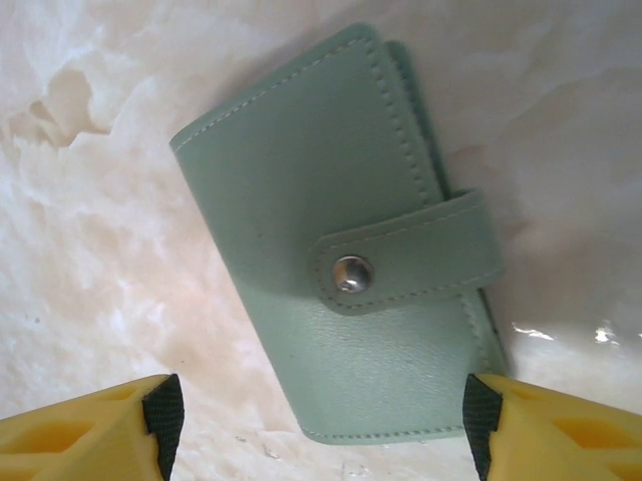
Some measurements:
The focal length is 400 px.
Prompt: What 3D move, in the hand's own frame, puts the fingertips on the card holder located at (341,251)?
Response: 5 millimeters to the right; 26 millimeters up; 23 millimeters forward.

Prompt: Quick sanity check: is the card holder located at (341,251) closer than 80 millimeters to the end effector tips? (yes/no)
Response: Yes.

